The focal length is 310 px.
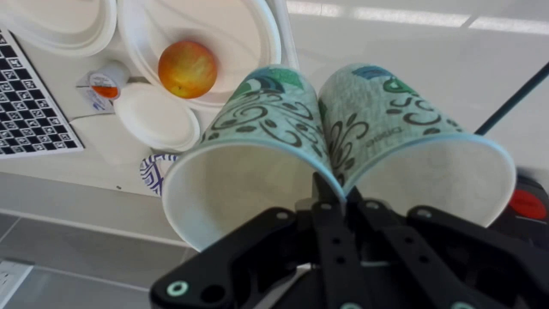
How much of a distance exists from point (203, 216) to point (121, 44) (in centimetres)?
38.6

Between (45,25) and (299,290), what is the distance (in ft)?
1.796

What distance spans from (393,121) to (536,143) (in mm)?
429

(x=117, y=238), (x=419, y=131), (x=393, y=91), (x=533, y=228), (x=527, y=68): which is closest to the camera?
(x=419, y=131)

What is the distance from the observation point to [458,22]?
35.1 cm

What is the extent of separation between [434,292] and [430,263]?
0.55 inches

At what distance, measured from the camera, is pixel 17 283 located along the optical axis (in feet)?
1.956

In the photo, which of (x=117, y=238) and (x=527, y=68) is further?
(x=117, y=238)

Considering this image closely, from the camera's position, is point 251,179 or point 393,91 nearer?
point 393,91

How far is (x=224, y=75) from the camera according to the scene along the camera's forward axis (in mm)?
459

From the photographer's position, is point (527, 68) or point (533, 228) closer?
point (527, 68)

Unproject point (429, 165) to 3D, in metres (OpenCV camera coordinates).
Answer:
(0.087, 0.005, 0.179)

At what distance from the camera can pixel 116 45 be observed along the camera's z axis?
0.458 meters

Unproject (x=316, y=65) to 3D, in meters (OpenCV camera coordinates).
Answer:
(0.054, -0.123, 0.424)

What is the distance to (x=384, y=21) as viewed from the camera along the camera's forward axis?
0.364 m

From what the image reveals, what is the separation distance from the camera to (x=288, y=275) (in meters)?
0.123

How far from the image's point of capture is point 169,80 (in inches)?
16.16

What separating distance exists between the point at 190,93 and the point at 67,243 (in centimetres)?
47.1

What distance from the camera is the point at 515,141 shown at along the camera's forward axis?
0.444 m

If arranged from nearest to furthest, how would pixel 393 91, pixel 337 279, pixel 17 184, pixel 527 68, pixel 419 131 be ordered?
pixel 337 279
pixel 419 131
pixel 393 91
pixel 527 68
pixel 17 184

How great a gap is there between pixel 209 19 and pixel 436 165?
1.114ft

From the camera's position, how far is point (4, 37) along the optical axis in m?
0.482

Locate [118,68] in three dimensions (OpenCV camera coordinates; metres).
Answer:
(-0.237, -0.133, 0.471)
